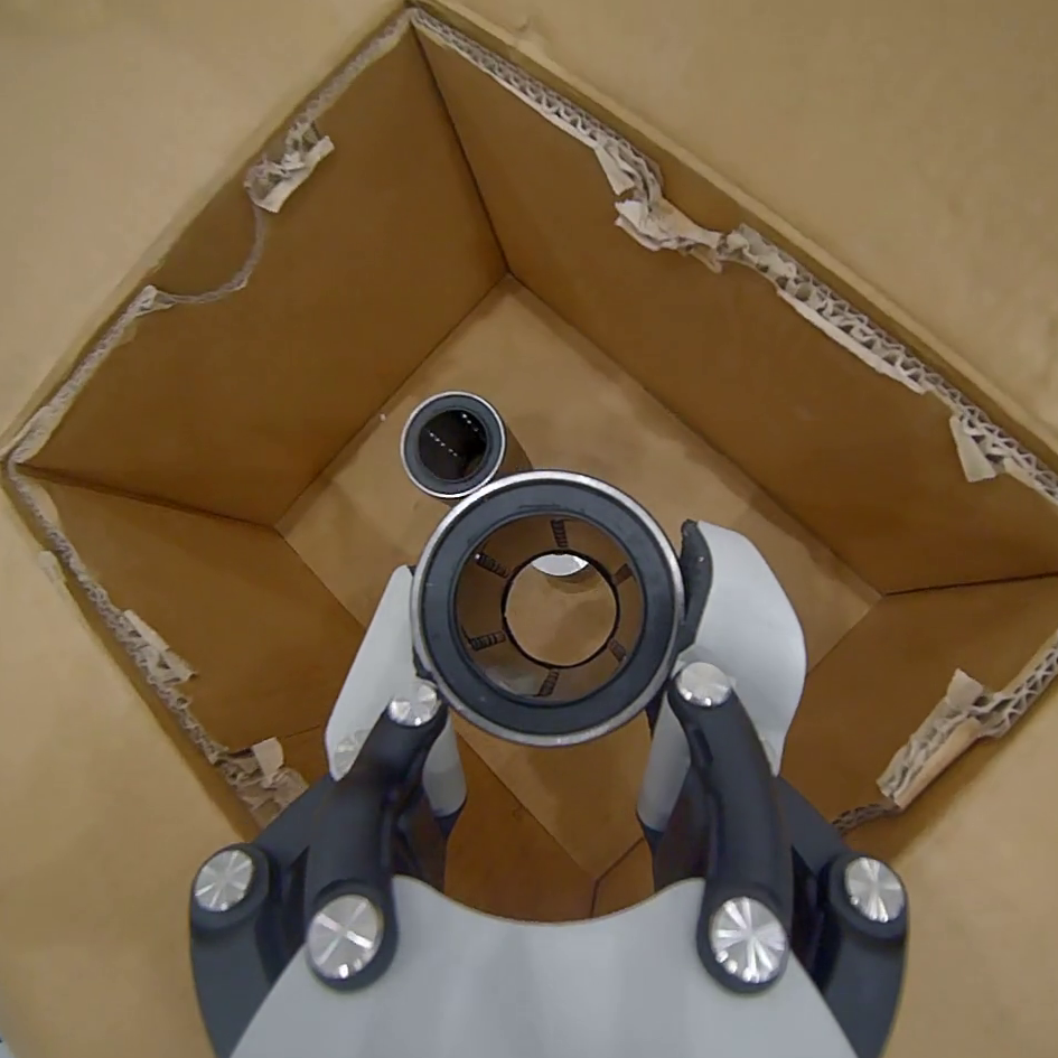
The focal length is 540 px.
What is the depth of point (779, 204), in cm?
14.1
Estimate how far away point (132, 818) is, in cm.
15.6
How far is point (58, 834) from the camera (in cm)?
15.8
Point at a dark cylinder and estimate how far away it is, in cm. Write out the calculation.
Location: (455, 442)
Edges: (406, 473), (499, 414)
Apparent size = sqrt((499 - 406)**2 + (473 - 414)**2) = 110 px
Physical size ~ 5.1 cm
Depth = focal length * physical size / apparent size = 540 * 5.1 / 110 = 25.0 cm
